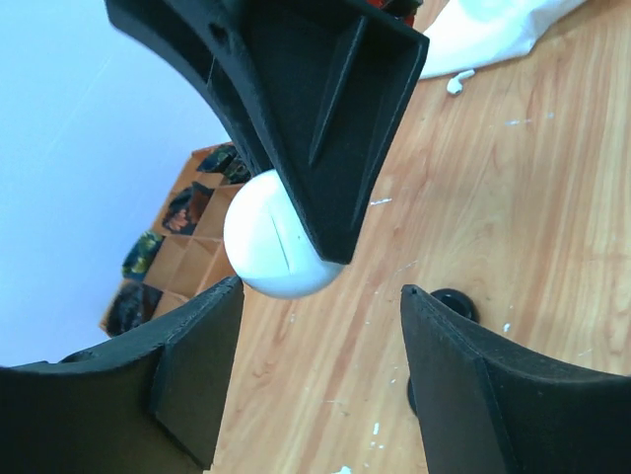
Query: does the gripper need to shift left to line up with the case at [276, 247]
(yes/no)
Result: yes
